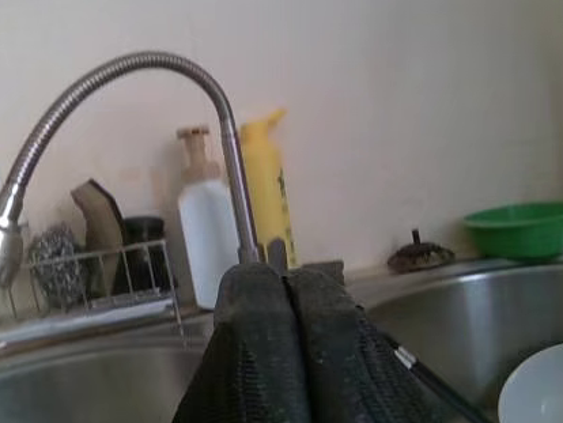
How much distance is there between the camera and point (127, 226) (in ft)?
1.798

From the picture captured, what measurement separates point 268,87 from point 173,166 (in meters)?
0.134

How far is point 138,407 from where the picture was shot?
0.481m

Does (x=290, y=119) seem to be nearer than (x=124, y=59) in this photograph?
No

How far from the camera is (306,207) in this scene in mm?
629

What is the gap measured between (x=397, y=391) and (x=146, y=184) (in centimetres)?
54.8

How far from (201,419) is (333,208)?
0.580 meters

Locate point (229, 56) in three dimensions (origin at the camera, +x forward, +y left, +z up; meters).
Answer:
(0.599, 0.057, 0.166)

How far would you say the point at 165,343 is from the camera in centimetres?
49.6

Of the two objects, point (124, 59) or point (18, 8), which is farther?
point (18, 8)

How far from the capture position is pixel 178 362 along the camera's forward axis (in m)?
0.479

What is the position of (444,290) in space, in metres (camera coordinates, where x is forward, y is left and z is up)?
(0.563, -0.162, -0.079)

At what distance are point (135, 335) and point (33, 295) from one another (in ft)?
0.373

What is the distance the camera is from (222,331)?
0.074 metres

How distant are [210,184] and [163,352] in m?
0.170

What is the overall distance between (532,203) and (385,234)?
188 mm

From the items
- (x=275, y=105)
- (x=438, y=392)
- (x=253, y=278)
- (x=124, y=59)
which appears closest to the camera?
(x=253, y=278)

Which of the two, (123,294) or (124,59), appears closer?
(124,59)

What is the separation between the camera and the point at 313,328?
0.073 meters

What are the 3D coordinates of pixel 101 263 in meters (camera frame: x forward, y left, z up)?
(0.524, 0.174, -0.050)

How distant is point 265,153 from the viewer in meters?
0.576

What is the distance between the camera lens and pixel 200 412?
6.4 cm

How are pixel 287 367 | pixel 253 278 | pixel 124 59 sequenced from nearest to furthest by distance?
pixel 287 367 → pixel 253 278 → pixel 124 59
